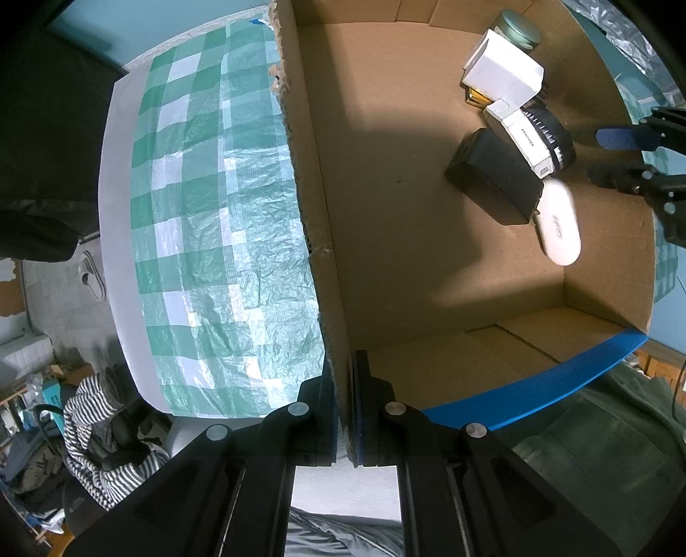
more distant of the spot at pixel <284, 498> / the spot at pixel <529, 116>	The spot at pixel <529, 116>
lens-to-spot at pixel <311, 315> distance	0.197 m
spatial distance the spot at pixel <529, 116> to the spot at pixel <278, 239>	0.211 m
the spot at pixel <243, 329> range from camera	0.197 m
